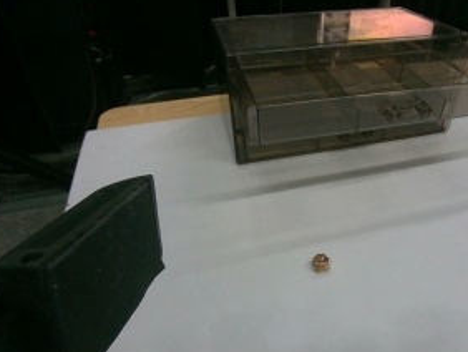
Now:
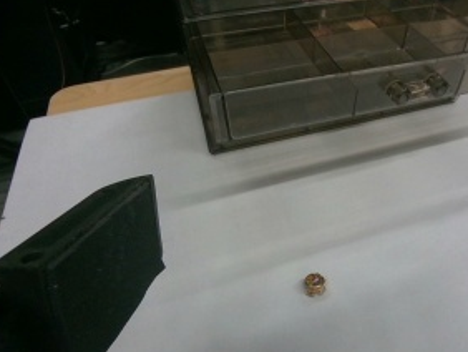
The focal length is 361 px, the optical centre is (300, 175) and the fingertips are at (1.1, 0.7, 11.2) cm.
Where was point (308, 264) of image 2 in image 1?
[315, 249]
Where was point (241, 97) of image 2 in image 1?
[270, 112]
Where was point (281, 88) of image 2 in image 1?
[301, 107]
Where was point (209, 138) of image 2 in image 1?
[238, 150]
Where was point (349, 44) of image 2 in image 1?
[355, 78]
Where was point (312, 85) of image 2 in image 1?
[325, 107]
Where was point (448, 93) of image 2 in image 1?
[432, 117]
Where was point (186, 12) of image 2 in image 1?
[229, 48]
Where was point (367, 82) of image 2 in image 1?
[369, 109]
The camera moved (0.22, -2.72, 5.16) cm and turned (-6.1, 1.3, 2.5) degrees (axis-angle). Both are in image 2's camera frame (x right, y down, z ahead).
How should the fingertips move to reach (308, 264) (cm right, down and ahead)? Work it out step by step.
Same point in image 1: (315, 249)
Lens distortion: small
Corrected for the turn = (315, 249) rotated by (6.1, -1.3, -2.5) degrees = (309, 209)
Shift in y = 209 - 264 = -55 px
Pixels from centre = 209 - 175 = 34 px
Depth = (focal length × move down - pixels from centre × move ahead) / shift = (361 × (-2.72) - 34 × 5.16) / (-55) = (-981.92 - 175.44) / (-55) = -1157.36 / (-55) = 21.0 cm
Right of the camera = (x - centre x) × depth / focal length = (308 - 300) × 21.0 / 361 = 0.5 cm
Down from the camera = (y - centre y) × depth / focal length = (264 - 175) × 21.0 / 361 = 5.2 cm
From the fingertips = (right, down, depth) - fingertips = (0.5, 5.2, 21.0) - (1.1, 0.7, 11.2) = (-0.6, 4.5, 9.8) cm
Would the fingertips close on that exact spot? no
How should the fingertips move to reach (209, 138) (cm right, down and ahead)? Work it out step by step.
Same point in image 1: (238, 150)
Lens distortion: small
Corrected for the turn = (238, 150) rotated by (6.1, -1.3, -2.5) degrees = (227, 114)
Shift in y = 114 - 138 = -24 px
Pixels from centre = 114 - 175 = -61 px
Depth = (focal length × move down - pixels from centre × move ahead) / shift = (361 × (-2.72) - (-61) × 5.16) / (-24) = (-981.92 - (-314.76)) / (-24) = -667.16 / (-24) = 27.8 cm
Right of the camera = (x - centre x) × depth / focal length = (209 - 300) × 27.8 / 361 = -7.0 cm
Down from the camera = (y - centre y) × depth / focal length = (138 - 175) × 27.8 / 361 = -2.8 cm
From the fingertips = (right, down, depth) - fingertips = (-7.0, -2.8, 27.8) - (1.1, 0.7, 11.2) = (-8.1, -3.5, 16.6) cm
Would the fingertips close on that exact spot? no
